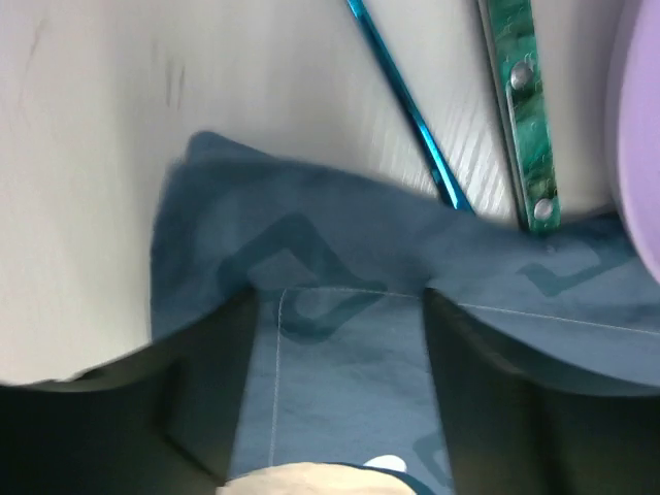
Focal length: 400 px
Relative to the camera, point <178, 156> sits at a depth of 5 in.
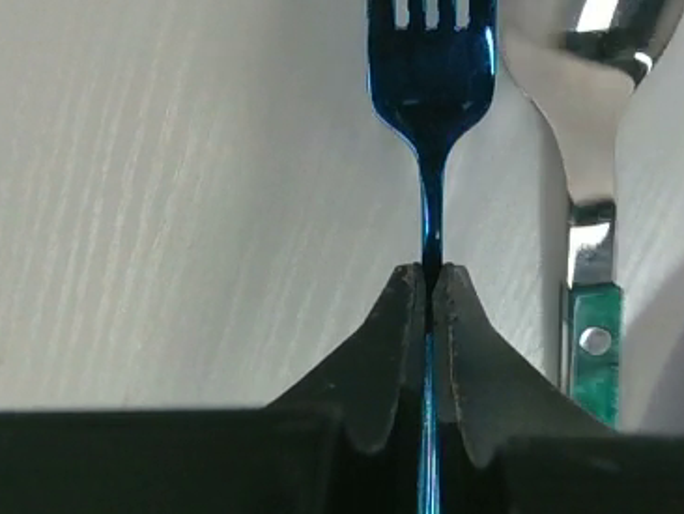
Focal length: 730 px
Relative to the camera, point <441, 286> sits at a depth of 5 in.
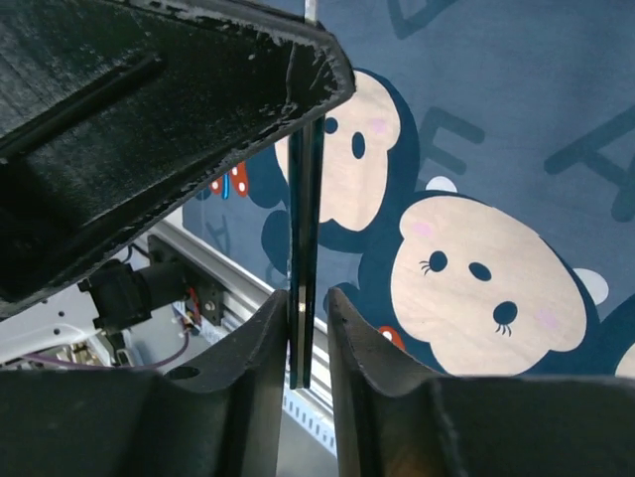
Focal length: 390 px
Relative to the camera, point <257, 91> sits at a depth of 3 in.
